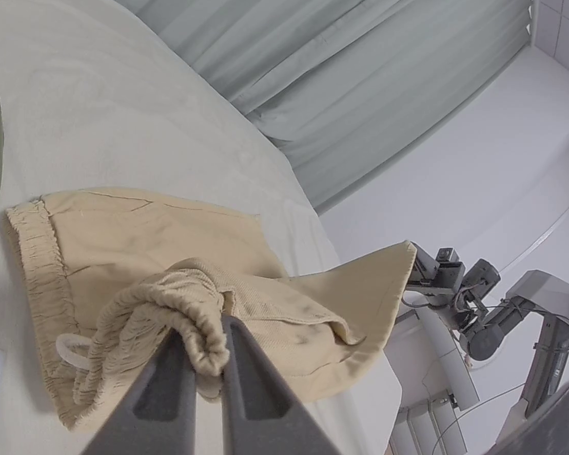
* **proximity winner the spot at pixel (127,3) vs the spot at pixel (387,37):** The spot at pixel (127,3)
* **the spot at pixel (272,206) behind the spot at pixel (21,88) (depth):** 24 inches
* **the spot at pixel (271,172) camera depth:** 42 inches
